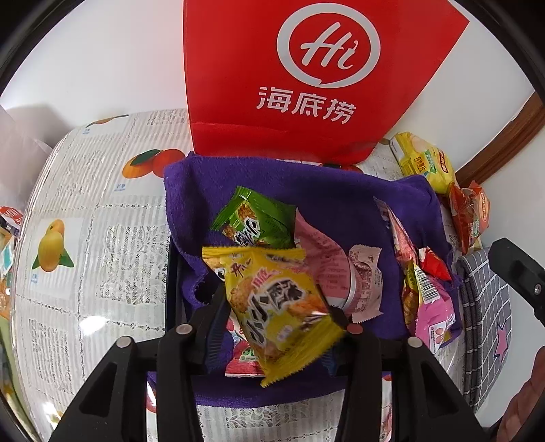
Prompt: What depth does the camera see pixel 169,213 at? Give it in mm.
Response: About 155 mm.

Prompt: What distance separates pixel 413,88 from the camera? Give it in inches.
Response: About 5.1 in.

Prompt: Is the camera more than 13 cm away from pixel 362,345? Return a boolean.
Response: False

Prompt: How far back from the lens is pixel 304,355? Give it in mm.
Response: About 71 mm.

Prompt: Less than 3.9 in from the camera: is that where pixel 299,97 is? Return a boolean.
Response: False

